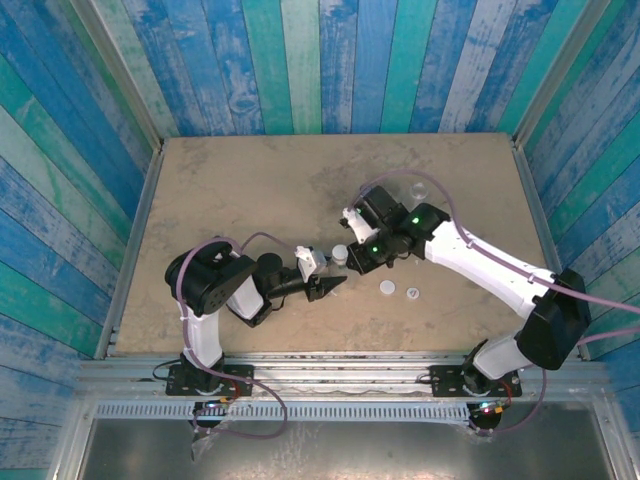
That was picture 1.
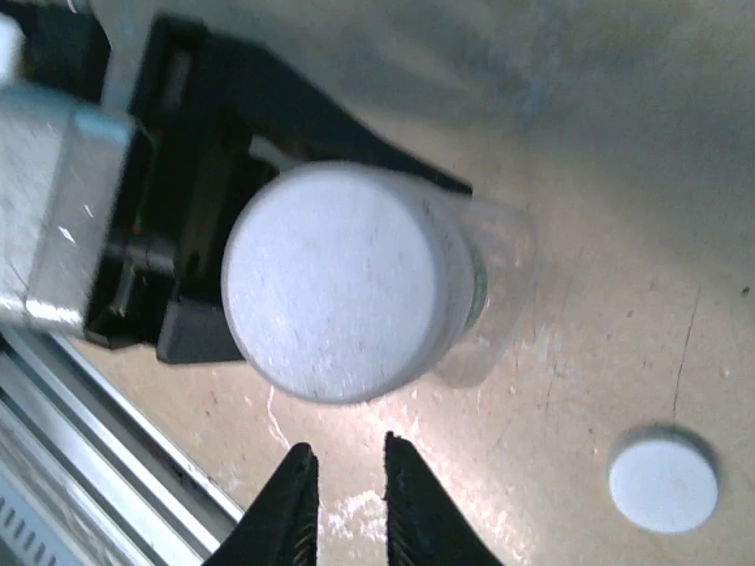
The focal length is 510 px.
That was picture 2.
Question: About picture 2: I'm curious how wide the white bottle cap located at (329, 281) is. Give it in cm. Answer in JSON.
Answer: {"estimate_cm": 4.0}

